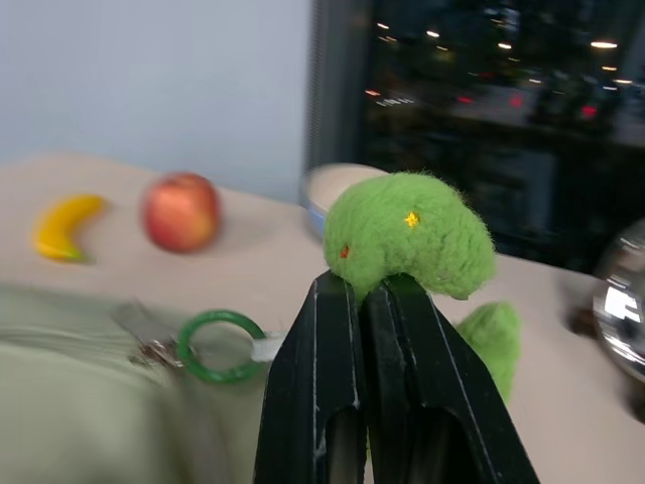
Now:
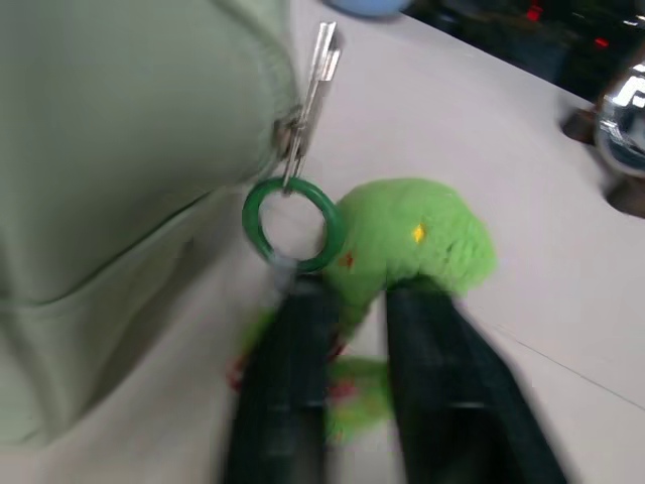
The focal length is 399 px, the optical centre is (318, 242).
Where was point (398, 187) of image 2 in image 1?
moved
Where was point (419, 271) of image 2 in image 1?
moved
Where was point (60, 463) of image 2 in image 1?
out of view
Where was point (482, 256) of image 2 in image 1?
moved
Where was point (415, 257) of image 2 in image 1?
moved
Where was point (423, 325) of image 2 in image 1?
on the gripper
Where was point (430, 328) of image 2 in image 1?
on the gripper
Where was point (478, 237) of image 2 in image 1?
moved
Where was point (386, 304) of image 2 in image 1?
on the gripper
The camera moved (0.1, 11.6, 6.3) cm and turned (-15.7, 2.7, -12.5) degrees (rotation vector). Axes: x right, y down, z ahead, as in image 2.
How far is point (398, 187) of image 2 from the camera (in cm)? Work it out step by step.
Match in image 1: it moved, so can't triangulate
Estimated depth ~ 9.7 cm
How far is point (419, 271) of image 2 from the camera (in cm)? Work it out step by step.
Match in image 1: it moved, so can't triangulate
Estimated depth ~ 9.1 cm
